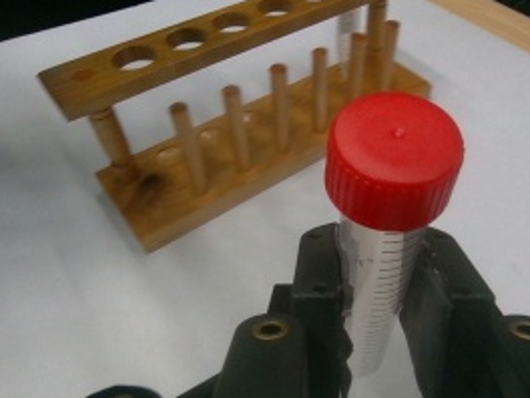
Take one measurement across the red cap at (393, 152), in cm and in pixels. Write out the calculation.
Physical size ≈ 1.8 cm
Edges: (369, 227), (413, 95)
Size in pixels = sqrt((413 - 369)^2 + (227 - 95)^2) = 139 px
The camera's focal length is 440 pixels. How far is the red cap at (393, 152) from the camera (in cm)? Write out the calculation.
Distance from the camera = focal length * physical size / size in pixels = 440 * 1.8 / 139 = 5.7 cm
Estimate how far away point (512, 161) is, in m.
0.307
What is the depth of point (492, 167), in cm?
30.3
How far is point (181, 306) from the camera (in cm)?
23.3
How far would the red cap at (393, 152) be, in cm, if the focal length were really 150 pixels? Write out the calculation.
Distance from the camera = focal length * physical size / size in pixels = 150 * 1.8 / 139 = 1.9 cm
